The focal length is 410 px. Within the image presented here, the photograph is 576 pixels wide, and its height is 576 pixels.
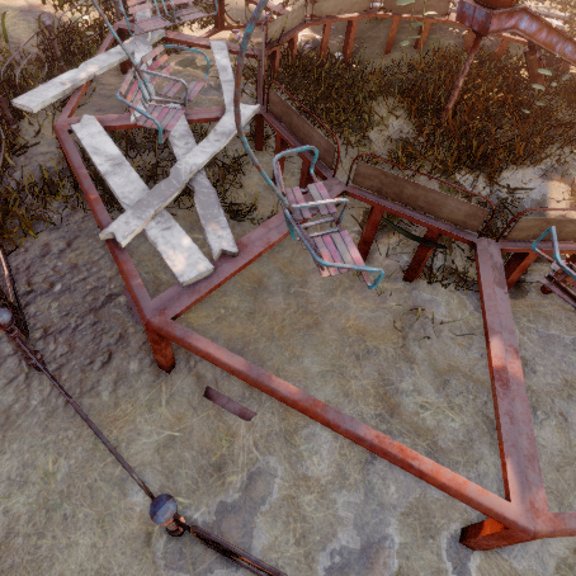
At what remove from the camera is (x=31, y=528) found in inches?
134

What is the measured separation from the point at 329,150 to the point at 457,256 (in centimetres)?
243

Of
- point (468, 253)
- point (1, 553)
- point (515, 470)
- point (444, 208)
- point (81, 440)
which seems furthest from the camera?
point (468, 253)

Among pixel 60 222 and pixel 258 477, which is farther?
pixel 60 222

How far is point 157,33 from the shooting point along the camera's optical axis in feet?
21.1

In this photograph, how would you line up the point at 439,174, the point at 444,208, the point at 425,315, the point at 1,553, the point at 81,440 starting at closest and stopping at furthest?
the point at 1,553 < the point at 81,440 < the point at 444,208 < the point at 425,315 < the point at 439,174

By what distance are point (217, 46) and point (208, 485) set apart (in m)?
6.37

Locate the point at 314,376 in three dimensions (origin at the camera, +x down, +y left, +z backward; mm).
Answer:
(895, -279, -4406)

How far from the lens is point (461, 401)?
4299 millimetres

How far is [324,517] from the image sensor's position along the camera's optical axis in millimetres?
3633

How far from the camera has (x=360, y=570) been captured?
11.4 feet

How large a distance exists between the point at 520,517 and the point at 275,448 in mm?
1951

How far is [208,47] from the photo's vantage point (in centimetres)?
654

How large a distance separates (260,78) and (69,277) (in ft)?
13.1

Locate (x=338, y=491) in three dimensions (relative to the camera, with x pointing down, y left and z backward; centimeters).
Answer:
(174, -44, -375)

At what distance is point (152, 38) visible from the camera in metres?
6.32

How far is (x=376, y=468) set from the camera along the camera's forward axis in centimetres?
389

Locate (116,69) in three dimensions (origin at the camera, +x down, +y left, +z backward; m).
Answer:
(-4.29, 3.35, -7.52)

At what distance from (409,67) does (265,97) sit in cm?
430

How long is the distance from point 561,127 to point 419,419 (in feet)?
21.4

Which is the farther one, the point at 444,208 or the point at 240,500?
the point at 444,208

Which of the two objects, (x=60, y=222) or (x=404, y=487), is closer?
(x=404, y=487)

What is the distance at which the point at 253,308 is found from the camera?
510 centimetres
